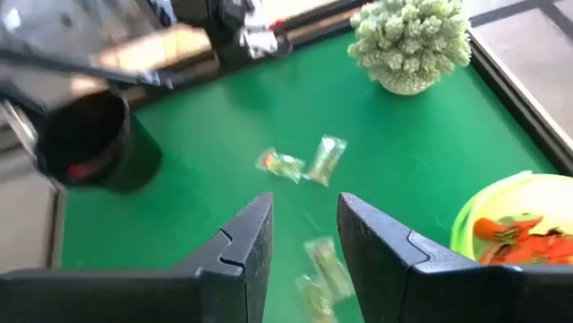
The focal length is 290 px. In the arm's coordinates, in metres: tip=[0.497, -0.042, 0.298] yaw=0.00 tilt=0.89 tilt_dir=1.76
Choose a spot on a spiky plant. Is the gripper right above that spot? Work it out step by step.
Spiky plant: pixel (410, 48)
Spot straight below the gripper: (345, 287)
Offset right in the picture ≈ 0.108 m
Offset up in the picture ≈ 0.253 m
Picture right, in the arm's axes = (cos(yaw), sin(yaw)) = (cos(0.00), sin(0.00)) = (1.000, 0.000)
Picture up, in the arm's axes = (-sin(yaw), cos(yaw)) = (0.000, 1.000)
Move = offset right × picture right + offset up × picture up = 0.108 × (1.000, 0.000) + 0.253 × (0.000, 1.000) = (0.108, 0.253) m
Target = tip + move = (0.497, -0.042) + (0.108, 0.253) = (0.605, 0.211) m
Length of the move = √(0.108² + 0.253²) = 0.275 m
Lined up (within 0.02 m)? 0.275 ≥ 0.02, so no
